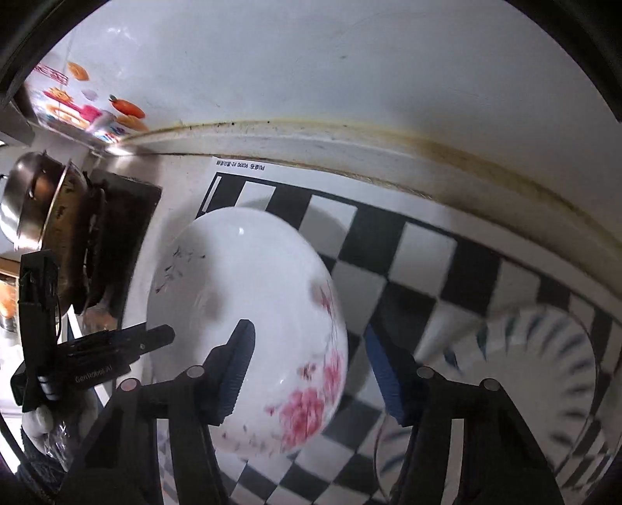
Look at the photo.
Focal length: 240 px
distance camera the point at (442,179)
=> Estimated at 5.0 inches.
From the camera, how far is the point at (242,304)?
=> About 7.8 inches from the camera.
Camera-to-point at (418,119) range?
=> That's 4.0 inches.
Tell which is farther away: the point at (392,149) or the point at (155,148).
=> The point at (155,148).
